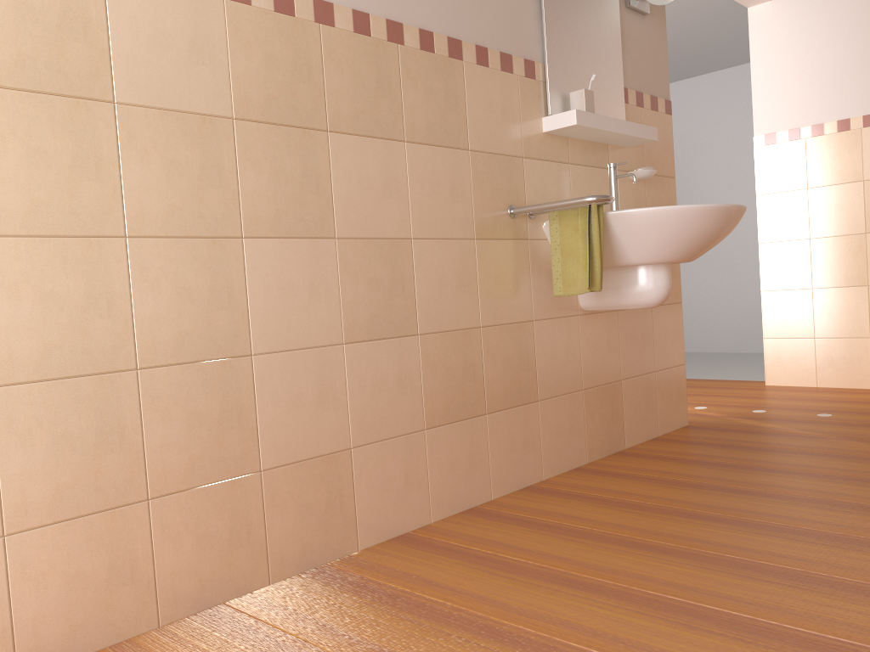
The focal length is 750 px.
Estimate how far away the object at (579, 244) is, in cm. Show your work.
Opposite edges: (575, 208), (579, 294)
Physical size ≈ 27.1 cm
Size in the image = √((579 - 575)² + (294 - 208)²) = 86 px
Distance = focal length · physical size / size in the image = 750 · 27.1 / 86 = 236.3 cm
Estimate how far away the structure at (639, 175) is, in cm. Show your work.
Opposite edges: (627, 175), (652, 167)
Physical size ≈ 10.2 cm
Size in the image = √((652 - 627)² + (175 - 167)²) = 26 px
Distance = focal length · physical size / size in the image = 750 · 10.2 / 26 = 294.2 cm
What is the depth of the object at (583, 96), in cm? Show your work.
Opposite edges: (593, 74), (591, 112)
Physical size ≈ 13.2 cm
Size in the image = √((593 - 591)² + (112 - 74)²) = 38 px
Distance = focal length · physical size / size in the image = 750 · 13.2 / 38 = 260.5 cm
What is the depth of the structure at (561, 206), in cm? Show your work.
Opposite edges: (508, 213), (613, 200)
Physical size ≈ 32.8 cm
Size in the image = √((613 - 508)² + (213 - 200)²) = 106 px
Distance = focal length · physical size / size in the image = 750 · 32.8 / 106 = 232.1 cm
